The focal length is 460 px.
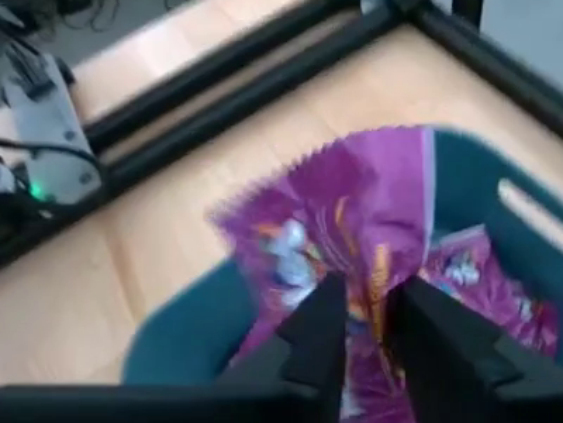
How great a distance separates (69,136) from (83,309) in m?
0.146

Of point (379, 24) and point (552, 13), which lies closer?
point (379, 24)

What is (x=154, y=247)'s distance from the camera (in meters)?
0.341

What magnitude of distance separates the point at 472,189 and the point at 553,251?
0.053 meters

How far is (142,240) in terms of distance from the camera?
0.347m

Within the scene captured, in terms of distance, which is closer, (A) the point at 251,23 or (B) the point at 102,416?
(B) the point at 102,416

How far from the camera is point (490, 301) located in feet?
0.747

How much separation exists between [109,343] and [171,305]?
117mm

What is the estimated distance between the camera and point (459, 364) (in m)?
0.064

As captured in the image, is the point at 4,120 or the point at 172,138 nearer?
the point at 172,138

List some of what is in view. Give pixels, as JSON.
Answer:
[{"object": "purple candy packet", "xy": [348, 233]}]

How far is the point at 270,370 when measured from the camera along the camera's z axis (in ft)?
0.200

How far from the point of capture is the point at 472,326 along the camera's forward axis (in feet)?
0.239

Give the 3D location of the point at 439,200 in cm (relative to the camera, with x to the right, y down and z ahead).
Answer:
(9.5, -0.6, 26.4)

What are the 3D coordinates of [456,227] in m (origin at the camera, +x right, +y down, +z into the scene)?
(0.107, 0.010, 0.270)

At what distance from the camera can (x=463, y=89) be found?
33.3cm

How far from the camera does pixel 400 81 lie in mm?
355

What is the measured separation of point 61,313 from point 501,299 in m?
0.289
